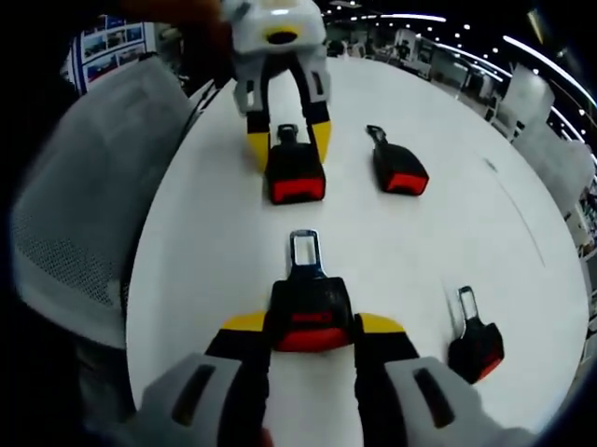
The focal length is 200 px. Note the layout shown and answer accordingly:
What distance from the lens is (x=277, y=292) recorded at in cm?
12.0

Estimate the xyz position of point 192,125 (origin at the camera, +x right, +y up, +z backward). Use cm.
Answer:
(-21.9, 20.1, -30.4)

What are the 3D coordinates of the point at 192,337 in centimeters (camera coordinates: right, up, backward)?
(-8.2, -8.0, -11.1)

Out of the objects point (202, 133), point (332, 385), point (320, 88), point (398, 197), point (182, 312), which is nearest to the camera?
point (332, 385)

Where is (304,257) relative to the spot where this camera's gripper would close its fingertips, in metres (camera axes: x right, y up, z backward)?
(-0.004, 0.039, -0.025)

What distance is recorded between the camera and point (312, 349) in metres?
0.100

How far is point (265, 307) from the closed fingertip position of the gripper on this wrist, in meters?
0.032

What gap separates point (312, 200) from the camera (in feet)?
0.590

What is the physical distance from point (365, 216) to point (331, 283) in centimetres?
8.2

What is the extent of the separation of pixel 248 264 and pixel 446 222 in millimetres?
204

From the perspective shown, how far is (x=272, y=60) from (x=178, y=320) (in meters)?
0.253

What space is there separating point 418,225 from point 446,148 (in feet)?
0.769

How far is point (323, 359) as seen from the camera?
0.108m

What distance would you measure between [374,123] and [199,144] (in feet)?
0.957

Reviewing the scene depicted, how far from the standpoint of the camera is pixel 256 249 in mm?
155

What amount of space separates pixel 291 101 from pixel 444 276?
391mm

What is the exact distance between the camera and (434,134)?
303mm

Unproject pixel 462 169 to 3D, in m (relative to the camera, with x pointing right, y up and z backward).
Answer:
(0.262, 0.097, -0.240)

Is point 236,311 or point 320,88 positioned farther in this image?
point 320,88

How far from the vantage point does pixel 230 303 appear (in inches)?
5.09

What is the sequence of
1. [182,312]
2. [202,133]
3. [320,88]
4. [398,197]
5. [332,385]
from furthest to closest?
[202,133] → [398,197] → [320,88] → [182,312] → [332,385]

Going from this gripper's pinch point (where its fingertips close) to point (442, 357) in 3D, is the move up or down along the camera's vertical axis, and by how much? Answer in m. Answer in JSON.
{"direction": "down", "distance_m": 0.040}

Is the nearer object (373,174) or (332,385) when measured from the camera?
(332,385)

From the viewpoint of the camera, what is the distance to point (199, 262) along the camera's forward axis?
146mm

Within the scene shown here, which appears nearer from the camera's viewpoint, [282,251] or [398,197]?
[282,251]

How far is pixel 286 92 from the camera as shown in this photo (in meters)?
0.385

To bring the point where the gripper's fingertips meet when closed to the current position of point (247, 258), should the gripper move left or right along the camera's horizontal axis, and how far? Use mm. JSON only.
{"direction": "left", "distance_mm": 49}
